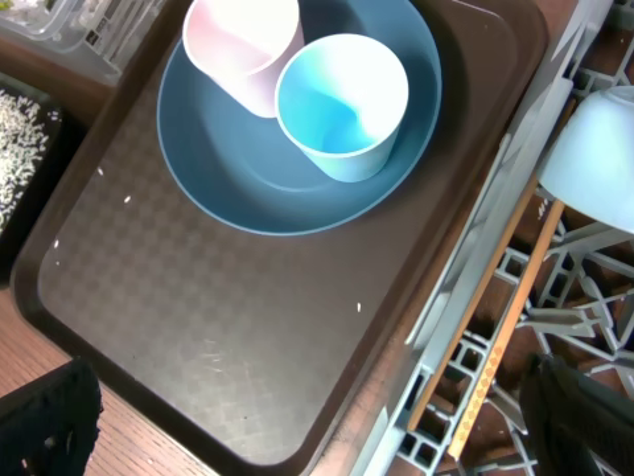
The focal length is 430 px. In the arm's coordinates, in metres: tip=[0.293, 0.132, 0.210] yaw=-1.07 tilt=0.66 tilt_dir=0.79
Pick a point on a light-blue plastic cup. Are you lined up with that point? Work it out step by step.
Light-blue plastic cup: pixel (344, 86)
Where the gripper would land if it went straight down: (368, 346)
Offset right in the image ≈ -0.007 m
Offset up in the image ≈ 0.168 m
Image right, in the arm's axes = (cos(yaw), sin(yaw)) = (cos(-1.07), sin(-1.07)) = (0.480, -0.877)
Image up, in the arm's axes = (-sin(yaw), cos(yaw)) = (0.877, 0.480)
Move = offset right × image right + offset up × image up = -0.007 × (0.480, -0.877) + 0.168 × (0.877, 0.480) = (0.144, 0.087) m
Goal = tip + move = (0.293, 0.132) + (0.144, 0.087) = (0.437, 0.219) m
Distance to move = √(0.144² + 0.087²) = 0.168 m
Lined up (within 0.02 m)? 0.168 ≥ 0.02, so no
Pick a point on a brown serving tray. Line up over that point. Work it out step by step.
Brown serving tray: pixel (211, 317)
Where the gripper would land if it went straight down: (368, 346)
Offset right in the image ≈ -0.118 m
Offset up in the image ≈ 0.019 m
Image right, in the arm's axes = (cos(yaw), sin(yaw)) = (cos(-1.07), sin(-1.07)) = (0.480, -0.877)
Image up, in the arm's axes = (-sin(yaw), cos(yaw)) = (0.877, 0.480)
Move = offset right × image right + offset up × image up = -0.118 × (0.480, -0.877) + 0.019 × (0.877, 0.480) = (-0.040, 0.113) m
Goal = tip + move = (0.293, 0.132) + (-0.040, 0.113) = (0.253, 0.245) m
Distance to move = √((-0.040)² + 0.113²) = 0.120 m
Lined up to begin with (within 0.02 m)? 0.120 ≥ 0.02, so no
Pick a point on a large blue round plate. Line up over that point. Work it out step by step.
Large blue round plate: pixel (246, 176)
Where the gripper would land if it went straight down: (368, 346)
Offset right in the image ≈ -0.091 m
Offset up in the image ≈ 0.129 m
Image right, in the arm's axes = (cos(yaw), sin(yaw)) = (cos(-1.07), sin(-1.07)) = (0.480, -0.877)
Image up, in the arm's axes = (-sin(yaw), cos(yaw)) = (0.877, 0.480)
Move = offset right × image right + offset up × image up = -0.091 × (0.480, -0.877) + 0.129 × (0.877, 0.480) = (0.069, 0.142) m
Goal = tip + move = (0.293, 0.132) + (0.069, 0.142) = (0.362, 0.274) m
Distance to move = √(0.069² + 0.142²) = 0.158 m
Lined up to begin with (within 0.02 m)? 0.158 ≥ 0.02, so no
